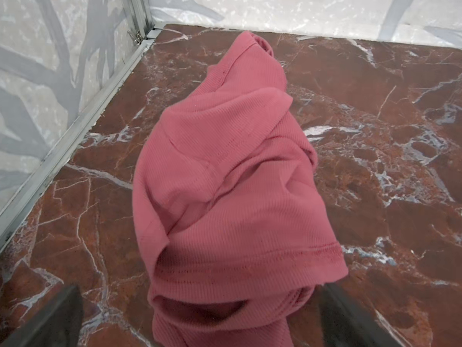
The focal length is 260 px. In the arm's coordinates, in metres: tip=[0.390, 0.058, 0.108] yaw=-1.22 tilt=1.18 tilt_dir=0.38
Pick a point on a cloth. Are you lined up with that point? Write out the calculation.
Cloth: at (226, 182)
Spot straight below the gripper: (212, 339)
Gap right in the image ≈ 0.016 m
Gap up in the image ≈ 0.085 m
Image right, in the arm's axes = (cos(yaw), sin(yaw)) = (cos(-1.22), sin(-1.22)) = (0.344, -0.939)
Image up, in the arm's axes = (-sin(yaw), cos(yaw)) = (0.939, 0.344)
Move = gap right × image right + gap up × image up = 0.016 × (0.344, -0.939) + 0.085 × (0.939, 0.344) = (0.085, 0.014) m
Goal = tip + move = (0.390, 0.058) + (0.085, 0.014) = (0.475, 0.072) m
Distance to move = √(0.085² + 0.014²) = 0.086 m
Lined up (within 0.02 m)? 0.086 ≥ 0.02, so no
